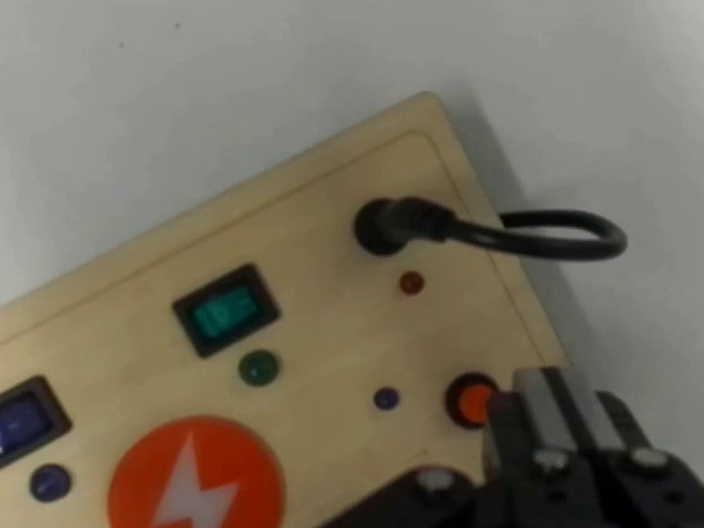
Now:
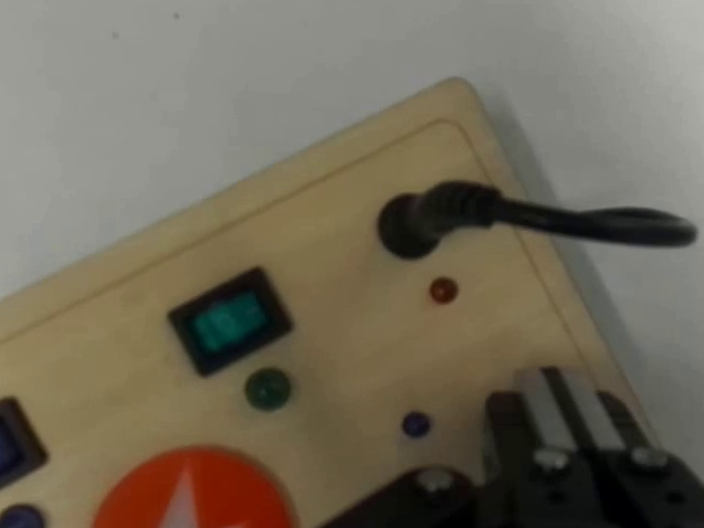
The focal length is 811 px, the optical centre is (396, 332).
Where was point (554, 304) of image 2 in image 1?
[508, 294]
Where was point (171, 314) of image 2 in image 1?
[176, 304]
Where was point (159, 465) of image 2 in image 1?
[166, 433]
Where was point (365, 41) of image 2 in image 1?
[348, 47]
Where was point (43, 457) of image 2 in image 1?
[68, 426]
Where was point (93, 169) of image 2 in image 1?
[104, 167]
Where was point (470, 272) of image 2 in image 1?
[435, 267]
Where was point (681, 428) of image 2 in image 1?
[627, 396]
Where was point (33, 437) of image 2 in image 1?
[60, 409]
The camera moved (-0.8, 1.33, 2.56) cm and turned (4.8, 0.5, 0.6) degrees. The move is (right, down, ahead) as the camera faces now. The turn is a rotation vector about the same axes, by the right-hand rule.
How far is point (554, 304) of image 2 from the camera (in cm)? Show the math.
Same point in image 1: (508, 294)
Lens distortion: small
Corrected for the turn = (508, 294) rotated by (-4.8, -0.5, -0.6) degrees = (501, 361)
Shift in y = 361 - 304 = 57 px
Pixels from centre = 361 - 332 = 29 px
Depth = (focal length * move down - pixels from centre * move ahead) / shift = (811 * 1.33 - 29 * 2.56) / 57 = (1078.63 - 74.24) / 57 = 1004.39 / 57 = 17.6 cm
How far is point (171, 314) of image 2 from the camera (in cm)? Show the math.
Same point in image 1: (176, 304)
Lens distortion: small
Corrected for the turn = (176, 304) rotated by (-4.8, -0.5, -0.6) degrees = (168, 374)
Shift in y = 374 - 314 = 60 px
Pixels from centre = 374 - 332 = 42 px
Depth = (focal length * move down - pixels from centre * move ahead) / shift = (811 * 1.33 - 42 * 2.56) / 60 = (1078.63 - 107.52) / 60 = 971.11 / 60 = 16.2 cm
